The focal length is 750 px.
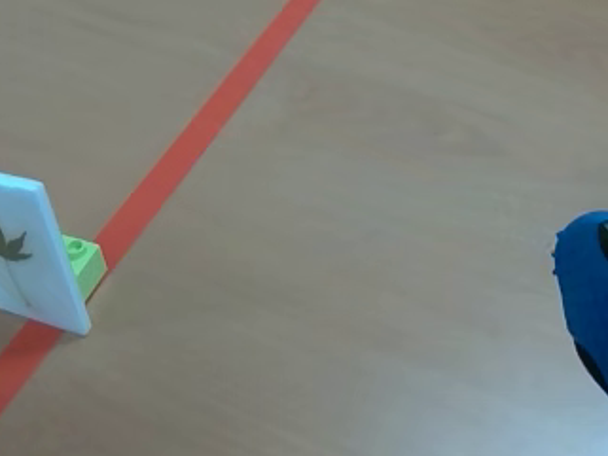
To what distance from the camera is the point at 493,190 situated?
0.41m

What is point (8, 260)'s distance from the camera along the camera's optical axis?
0.33m

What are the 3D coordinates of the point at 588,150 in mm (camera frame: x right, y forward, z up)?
(164, 422, 45)

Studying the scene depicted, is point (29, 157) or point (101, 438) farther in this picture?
point (29, 157)

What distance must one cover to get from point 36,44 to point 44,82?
41mm

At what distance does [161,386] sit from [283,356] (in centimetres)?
5.6

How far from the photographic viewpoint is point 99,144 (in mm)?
435

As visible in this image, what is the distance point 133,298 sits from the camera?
36.7 centimetres

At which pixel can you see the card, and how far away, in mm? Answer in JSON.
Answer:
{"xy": [0, 245], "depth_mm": 321}

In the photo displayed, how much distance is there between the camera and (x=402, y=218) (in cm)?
39.4

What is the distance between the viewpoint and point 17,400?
0.34 meters

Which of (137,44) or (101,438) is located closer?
(101,438)

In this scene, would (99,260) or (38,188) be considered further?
(99,260)

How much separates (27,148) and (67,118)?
3.1cm

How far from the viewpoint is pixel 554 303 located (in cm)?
35.8

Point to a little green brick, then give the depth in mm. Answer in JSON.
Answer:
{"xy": [82, 265], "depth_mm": 354}

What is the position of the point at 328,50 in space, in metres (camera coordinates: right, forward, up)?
(0.016, 0.484, 0.116)

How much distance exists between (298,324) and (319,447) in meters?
0.06

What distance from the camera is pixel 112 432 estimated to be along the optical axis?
324 mm
